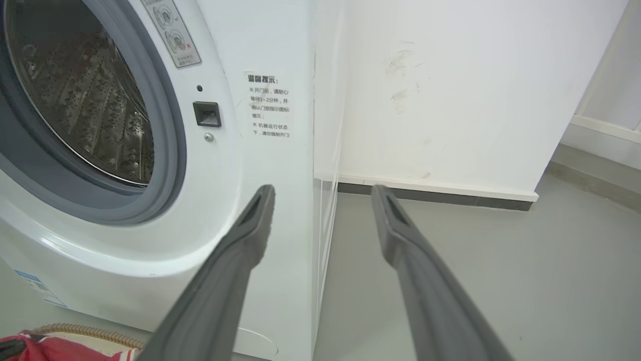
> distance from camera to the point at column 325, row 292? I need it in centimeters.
Depth: 59.8 cm.
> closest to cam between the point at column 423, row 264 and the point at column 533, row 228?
That's the point at column 423, row 264.
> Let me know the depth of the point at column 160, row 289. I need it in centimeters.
The depth is 36.8 cm.
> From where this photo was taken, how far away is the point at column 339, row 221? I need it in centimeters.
The depth is 81.2 cm.
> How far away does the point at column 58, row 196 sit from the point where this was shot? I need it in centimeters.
About 32.9 cm.
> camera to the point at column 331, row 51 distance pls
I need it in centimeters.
I'd say 25.0 cm.
